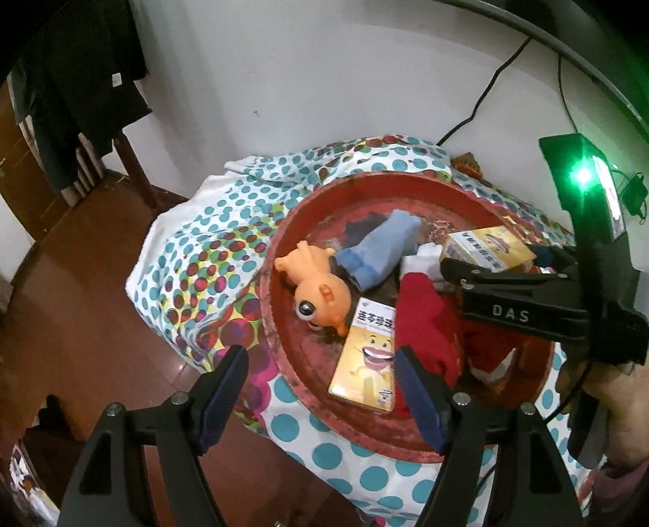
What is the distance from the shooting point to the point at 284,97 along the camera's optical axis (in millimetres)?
446

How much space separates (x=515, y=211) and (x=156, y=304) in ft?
2.15

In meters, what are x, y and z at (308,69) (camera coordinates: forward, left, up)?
(0.369, 0.025, 0.422)

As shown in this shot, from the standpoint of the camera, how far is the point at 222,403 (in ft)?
0.26

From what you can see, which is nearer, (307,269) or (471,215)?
(307,269)

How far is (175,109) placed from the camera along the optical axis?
60.7cm

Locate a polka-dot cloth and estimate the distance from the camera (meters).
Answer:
(194, 259), 0.383 meters

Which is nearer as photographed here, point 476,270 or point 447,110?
point 476,270

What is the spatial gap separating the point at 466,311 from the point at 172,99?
97.3cm

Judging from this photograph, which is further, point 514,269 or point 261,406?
point 261,406

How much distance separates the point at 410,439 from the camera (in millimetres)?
168

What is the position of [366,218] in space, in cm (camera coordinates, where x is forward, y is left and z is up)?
(29.6, -5.6, 7.5)

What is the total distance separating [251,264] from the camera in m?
0.37

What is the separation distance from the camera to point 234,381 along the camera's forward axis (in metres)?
0.09

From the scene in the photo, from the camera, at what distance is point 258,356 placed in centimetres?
20.9

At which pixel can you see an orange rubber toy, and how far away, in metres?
(320,293), 0.183 metres

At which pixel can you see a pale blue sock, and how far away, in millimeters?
(377, 255), 226 millimeters

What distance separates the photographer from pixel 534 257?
156mm

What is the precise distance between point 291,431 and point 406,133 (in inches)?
19.51

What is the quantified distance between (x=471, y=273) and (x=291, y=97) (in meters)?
0.53

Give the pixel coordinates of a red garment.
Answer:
(426, 324)
